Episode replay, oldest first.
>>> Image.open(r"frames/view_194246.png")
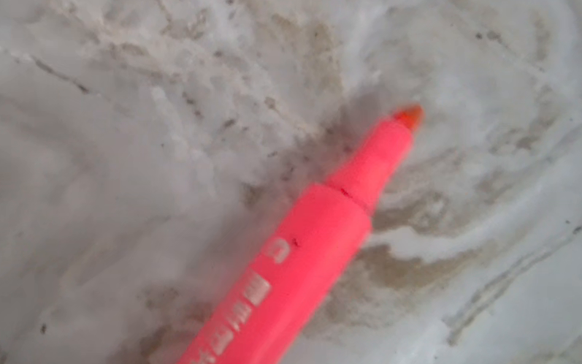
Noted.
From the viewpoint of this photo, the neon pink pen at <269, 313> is 4 in away.
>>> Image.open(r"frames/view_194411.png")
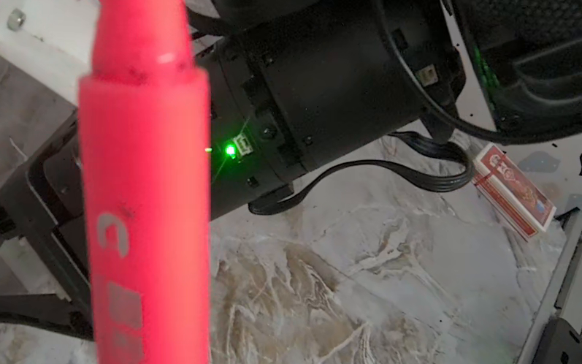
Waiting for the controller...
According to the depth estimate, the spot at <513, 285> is 20 in from the camera.
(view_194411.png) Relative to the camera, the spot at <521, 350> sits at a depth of 18 in.
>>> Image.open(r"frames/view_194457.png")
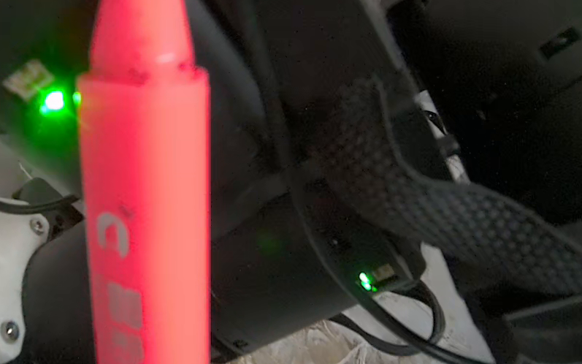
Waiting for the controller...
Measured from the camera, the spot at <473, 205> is 4 in away.
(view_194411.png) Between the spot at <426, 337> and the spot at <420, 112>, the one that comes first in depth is the spot at <420, 112>.
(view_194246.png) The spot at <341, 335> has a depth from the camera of 5 in.
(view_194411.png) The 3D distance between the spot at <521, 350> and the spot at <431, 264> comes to 4 in.
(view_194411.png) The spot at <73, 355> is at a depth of 9 in.
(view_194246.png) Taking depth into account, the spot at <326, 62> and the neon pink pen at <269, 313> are 2 in apart.
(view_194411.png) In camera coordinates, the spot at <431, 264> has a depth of 18 in.
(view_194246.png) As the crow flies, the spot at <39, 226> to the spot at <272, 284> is 2 in.
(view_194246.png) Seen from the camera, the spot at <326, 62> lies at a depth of 5 in.
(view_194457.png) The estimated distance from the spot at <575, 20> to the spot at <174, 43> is 3 in.
